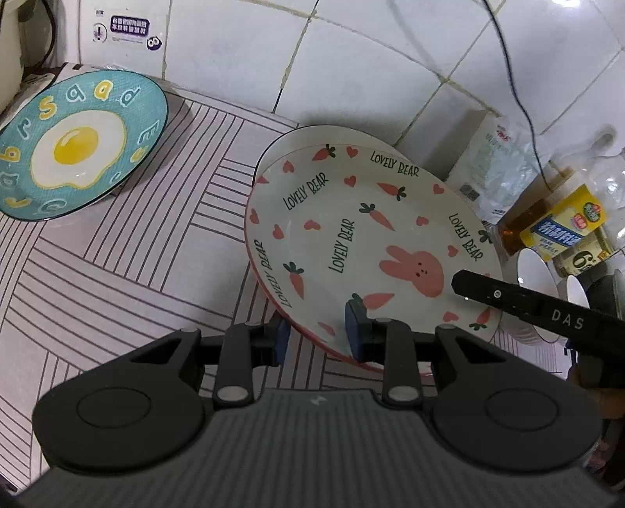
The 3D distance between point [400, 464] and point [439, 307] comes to seventeen centimetres.
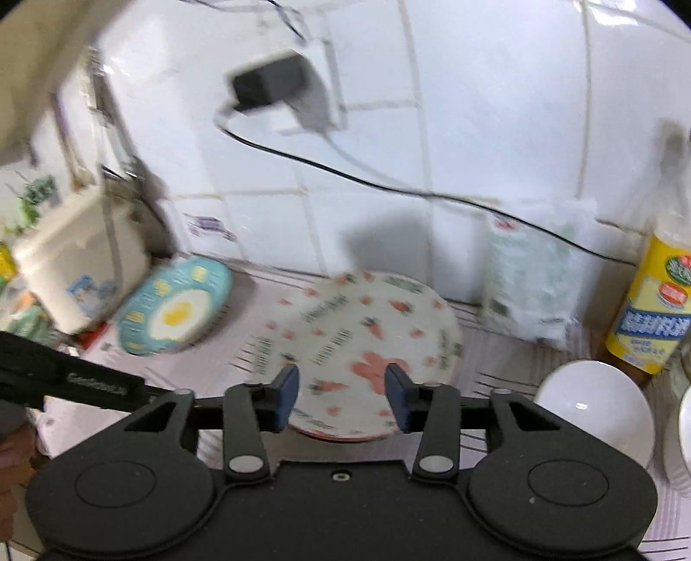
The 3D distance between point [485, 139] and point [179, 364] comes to forty-two centimetres.
